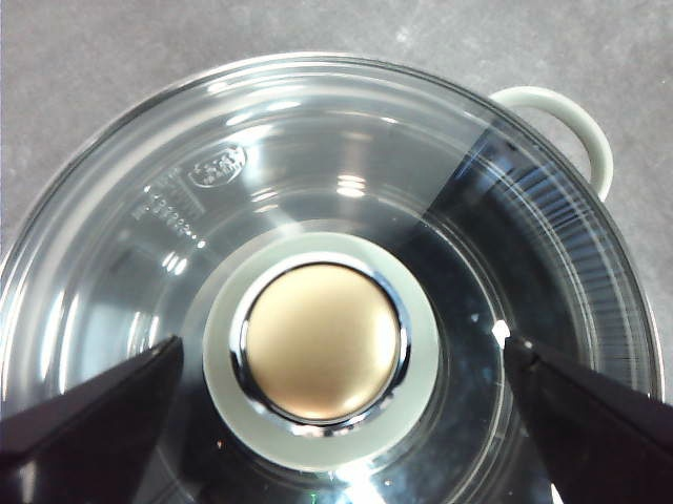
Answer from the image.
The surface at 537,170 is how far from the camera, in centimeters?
Roughly 20.2 cm.

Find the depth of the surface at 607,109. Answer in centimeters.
About 35.8 cm.

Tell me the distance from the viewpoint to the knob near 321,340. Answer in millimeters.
124 mm or so.

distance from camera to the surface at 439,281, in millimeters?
It's 241 mm away.

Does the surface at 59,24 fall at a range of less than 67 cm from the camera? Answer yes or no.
yes

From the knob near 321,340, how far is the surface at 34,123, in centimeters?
Around 33.0 cm, point to point.

